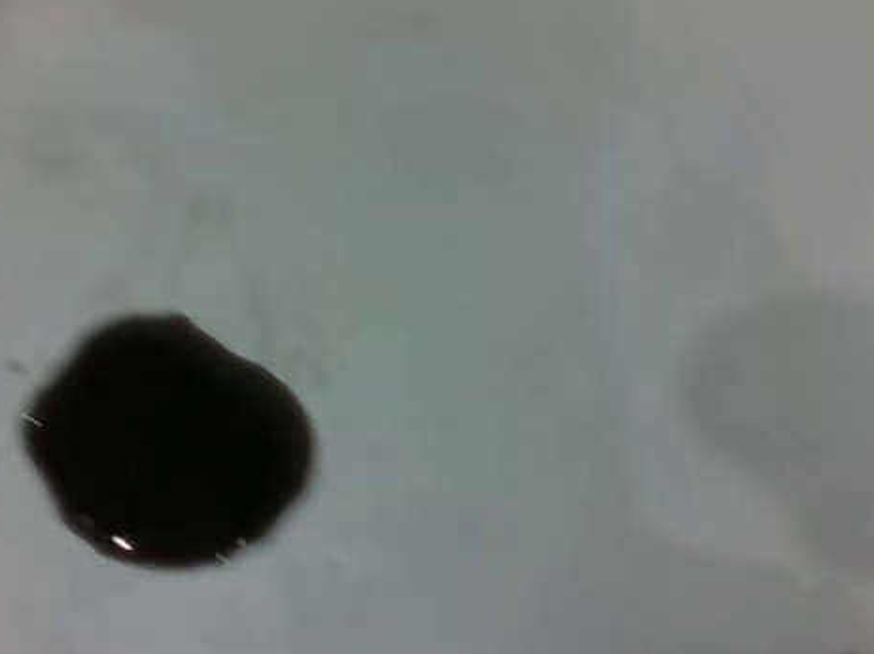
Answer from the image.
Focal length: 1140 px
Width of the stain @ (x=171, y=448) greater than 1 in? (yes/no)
Yes
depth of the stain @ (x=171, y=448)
7.9 in
